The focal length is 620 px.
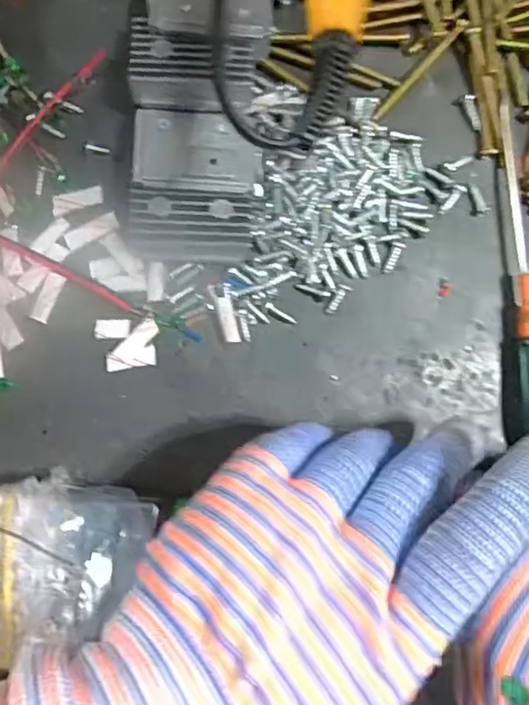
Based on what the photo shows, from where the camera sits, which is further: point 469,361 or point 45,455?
point 469,361

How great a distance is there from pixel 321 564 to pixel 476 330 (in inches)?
5.35

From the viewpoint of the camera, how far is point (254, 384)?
0.25m

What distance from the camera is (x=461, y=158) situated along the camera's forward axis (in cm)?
26.0

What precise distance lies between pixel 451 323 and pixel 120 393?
0.459 ft

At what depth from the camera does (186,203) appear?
9.20 inches

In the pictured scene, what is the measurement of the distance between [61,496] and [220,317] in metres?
0.09

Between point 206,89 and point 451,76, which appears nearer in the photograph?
point 206,89

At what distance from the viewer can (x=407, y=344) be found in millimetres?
258

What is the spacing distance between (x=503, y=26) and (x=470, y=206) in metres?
0.07

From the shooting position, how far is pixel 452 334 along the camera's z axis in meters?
0.26

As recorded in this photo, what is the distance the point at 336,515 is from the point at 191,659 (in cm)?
5.7

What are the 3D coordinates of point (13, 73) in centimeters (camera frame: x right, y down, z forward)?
(-9.4, -10.5, 23.4)

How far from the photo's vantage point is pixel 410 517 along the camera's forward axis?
18.1 centimetres

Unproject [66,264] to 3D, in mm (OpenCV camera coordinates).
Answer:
(-77, -34, 238)

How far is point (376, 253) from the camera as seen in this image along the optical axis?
254 mm

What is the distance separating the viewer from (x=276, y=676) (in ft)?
0.51

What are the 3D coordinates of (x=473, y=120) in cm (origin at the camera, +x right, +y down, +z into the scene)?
(8.7, -9.7, 26.2)

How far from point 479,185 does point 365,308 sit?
0.07 meters

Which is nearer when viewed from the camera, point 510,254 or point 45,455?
point 45,455

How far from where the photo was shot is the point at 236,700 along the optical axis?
0.15 metres
